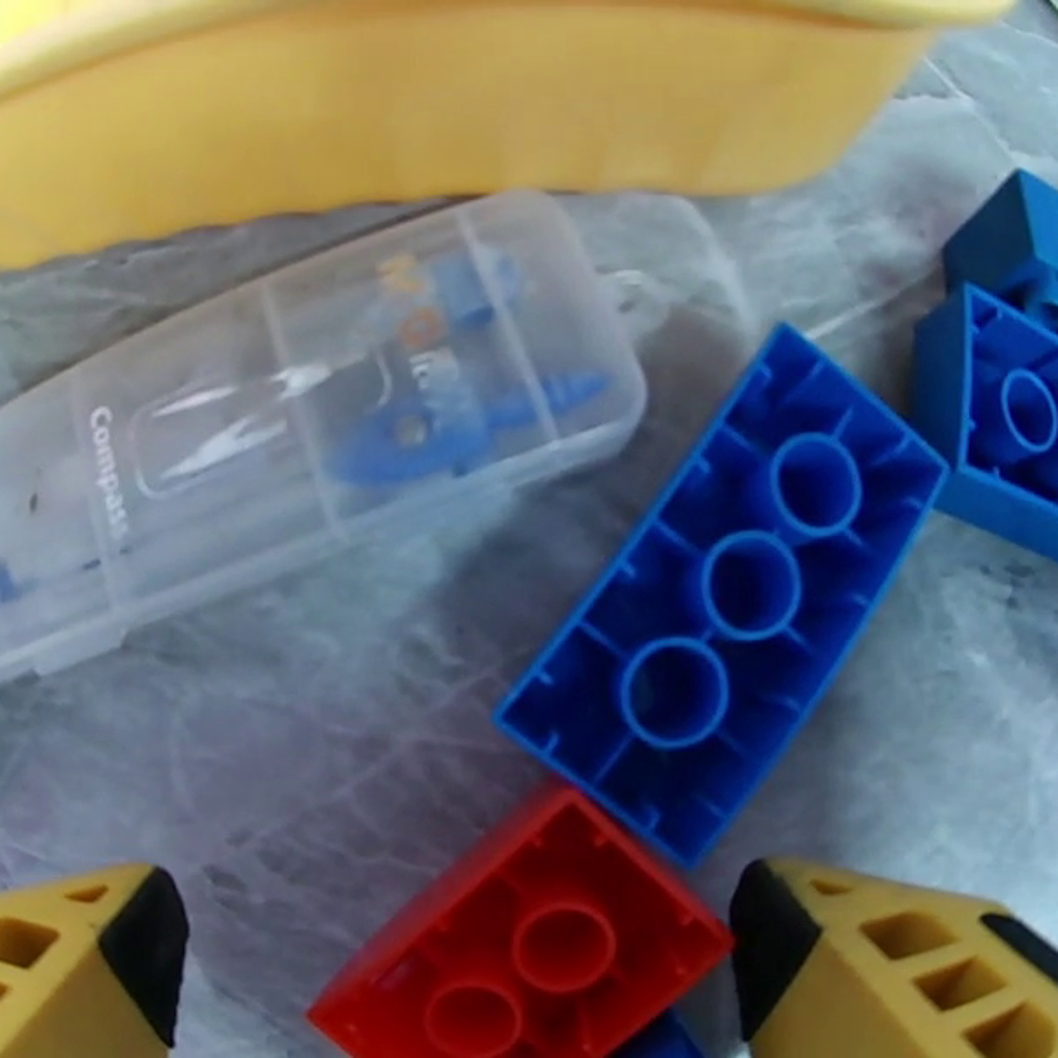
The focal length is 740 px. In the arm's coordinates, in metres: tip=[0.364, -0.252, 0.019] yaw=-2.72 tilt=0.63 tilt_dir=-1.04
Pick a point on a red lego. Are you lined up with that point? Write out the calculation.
Red lego: at (528, 950)
Spot straight below the gripper: (480, 905)
Error right in the picture: about 0.006 m
Error up in the picture: about -0.003 m
Picture right, in the arm's axes = (cos(yaw), sin(yaw)) = (cos(-2.72), sin(-2.72)) = (-0.912, -0.409)
Picture up, in the arm's axes = (-sin(yaw), cos(yaw)) = (0.409, -0.912)
Move = error right * picture right + error up * picture up = 0.006 * (-0.912, -0.409) + (-0.003) * (0.409, -0.912) = (-0.007, 0.000) m
Goal = tip + move = (0.364, -0.252) + (-0.007, 0.000) = (0.357, -0.252) m
Length of the move = sqrt((-0.007)^2 + 0.000^2) = 0.007 m
Lined up (within 0.02 m)? 0.007 < 0.02, so yes
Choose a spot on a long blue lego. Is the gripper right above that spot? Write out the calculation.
Long blue lego: at (728, 590)
Spot straight below the gripper: (480, 905)
Error right in the picture: about 0.032 m
Error up in the picture: about 0.043 m
Picture right, in the arm's axes = (cos(yaw), sin(yaw)) = (cos(-2.72), sin(-2.72)) = (-0.912, -0.409)
Picture up, in the arm's axes = (-sin(yaw), cos(yaw)) = (0.409, -0.912)
Move = error right * picture right + error up * picture up = 0.032 * (-0.912, -0.409) + 0.043 * (0.409, -0.912) = (-0.012, -0.052) m
Goal = tip + move = (0.364, -0.252) + (-0.012, -0.052) = (0.352, -0.304) m
Length of the move = sqrt((-0.012)^2 + (-0.052)^2) = 0.053 m
Lined up (within 0.02 m)? 0.053 >= 0.02, so no
